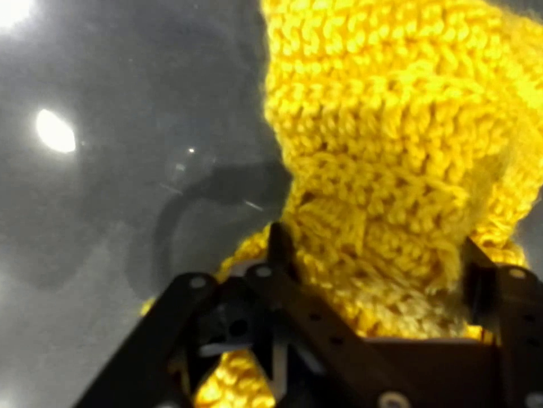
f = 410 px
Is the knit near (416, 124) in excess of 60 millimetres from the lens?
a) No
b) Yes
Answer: b
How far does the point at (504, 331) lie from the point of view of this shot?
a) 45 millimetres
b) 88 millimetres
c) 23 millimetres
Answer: b
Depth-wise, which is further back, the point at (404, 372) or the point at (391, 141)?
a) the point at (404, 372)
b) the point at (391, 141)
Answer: b
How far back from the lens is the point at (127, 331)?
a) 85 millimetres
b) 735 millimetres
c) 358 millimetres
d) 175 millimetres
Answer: d
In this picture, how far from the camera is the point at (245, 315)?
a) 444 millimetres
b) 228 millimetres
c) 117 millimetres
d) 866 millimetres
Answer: c
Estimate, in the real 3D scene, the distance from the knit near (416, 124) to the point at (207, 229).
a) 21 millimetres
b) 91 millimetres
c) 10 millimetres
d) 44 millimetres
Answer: b
